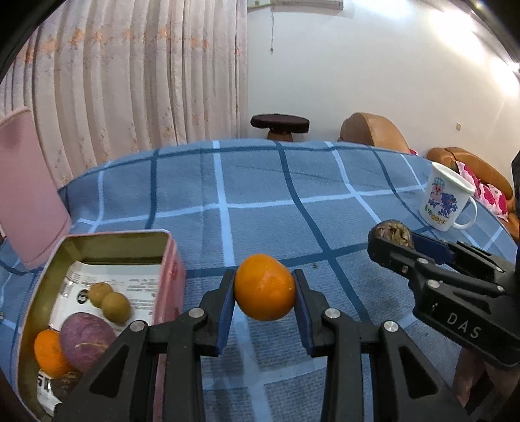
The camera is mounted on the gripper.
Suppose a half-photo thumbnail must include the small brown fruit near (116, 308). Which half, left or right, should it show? Left.
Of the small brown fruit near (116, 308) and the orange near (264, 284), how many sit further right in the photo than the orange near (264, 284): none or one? None.
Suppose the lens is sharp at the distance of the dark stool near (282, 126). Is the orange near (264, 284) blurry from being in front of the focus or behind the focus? In front of the focus.
